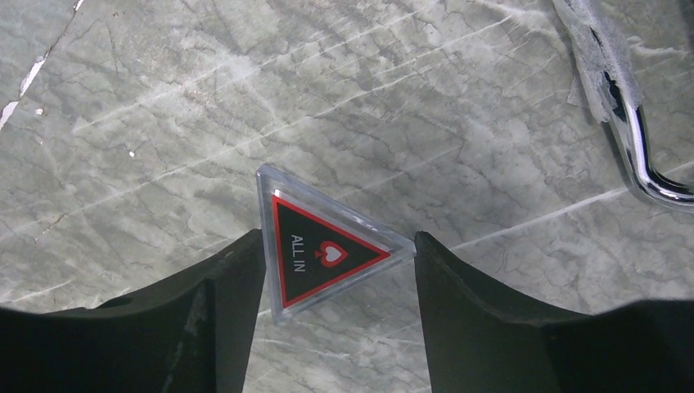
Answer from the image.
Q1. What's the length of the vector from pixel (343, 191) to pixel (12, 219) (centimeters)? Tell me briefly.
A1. They're about 14.4 cm apart.

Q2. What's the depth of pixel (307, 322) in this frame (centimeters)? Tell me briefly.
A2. I'd say 16.9 cm.

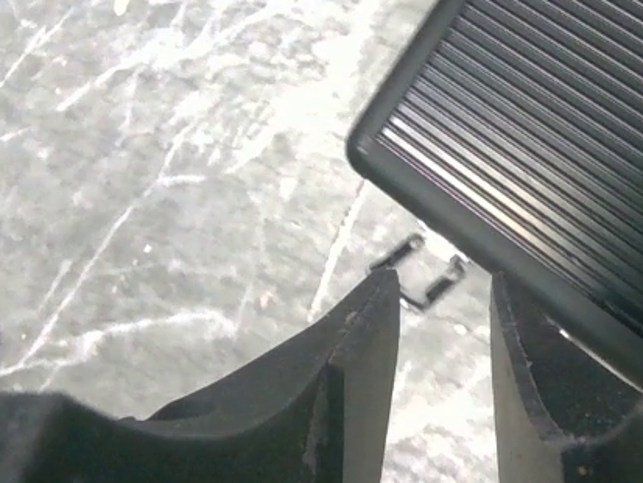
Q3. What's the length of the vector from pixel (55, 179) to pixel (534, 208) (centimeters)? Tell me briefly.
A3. They're about 29.1 cm apart.

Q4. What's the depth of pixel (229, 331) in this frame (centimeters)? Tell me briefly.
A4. I'd say 35.0 cm.

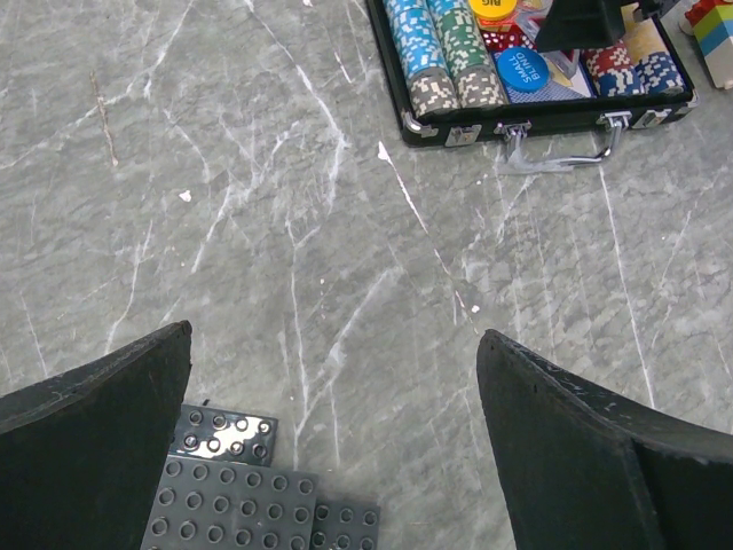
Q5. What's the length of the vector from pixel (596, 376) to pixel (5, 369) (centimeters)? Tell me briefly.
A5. They're about 45.0 cm apart.

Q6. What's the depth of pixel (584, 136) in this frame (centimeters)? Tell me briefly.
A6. I'd say 49.1 cm.

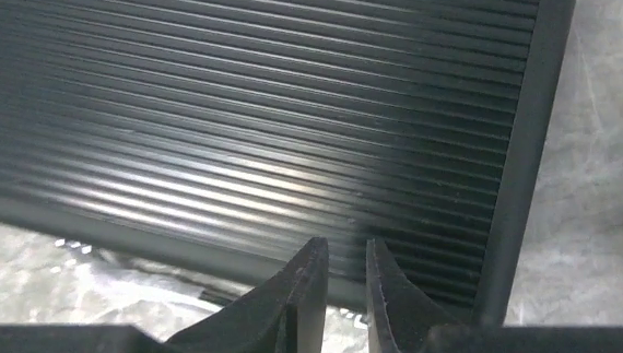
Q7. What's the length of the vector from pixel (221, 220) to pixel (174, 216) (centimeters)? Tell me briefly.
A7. They're about 2.0 cm apart.

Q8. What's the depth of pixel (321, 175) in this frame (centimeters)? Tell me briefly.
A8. I'd say 18.1 cm.

